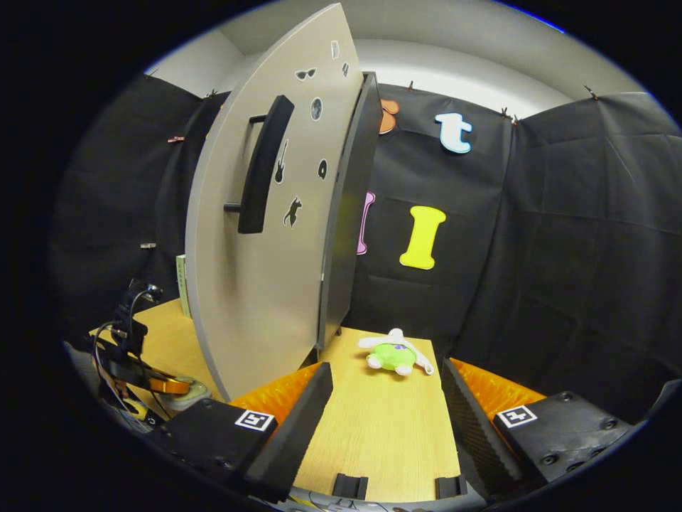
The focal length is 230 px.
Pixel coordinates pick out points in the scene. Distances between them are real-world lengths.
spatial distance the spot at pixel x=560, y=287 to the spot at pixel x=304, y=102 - 34.2 in
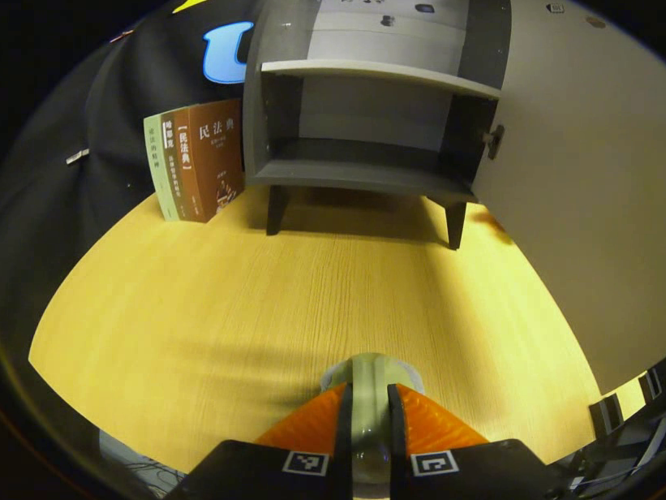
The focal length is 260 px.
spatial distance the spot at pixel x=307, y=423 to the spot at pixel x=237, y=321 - 9.2 in
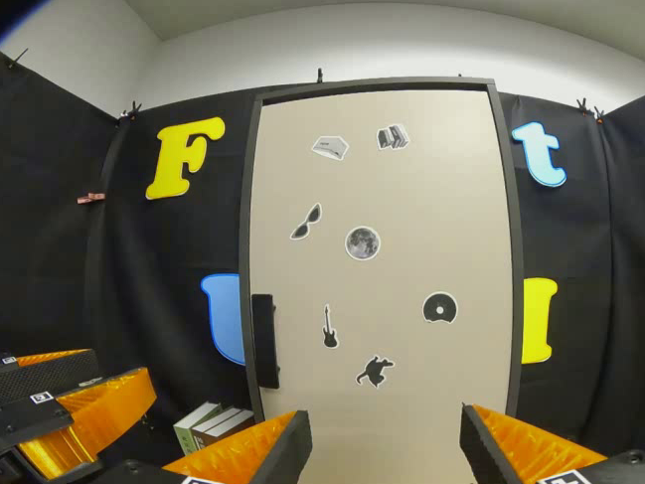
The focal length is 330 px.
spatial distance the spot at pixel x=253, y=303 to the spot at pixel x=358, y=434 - 10.1 in
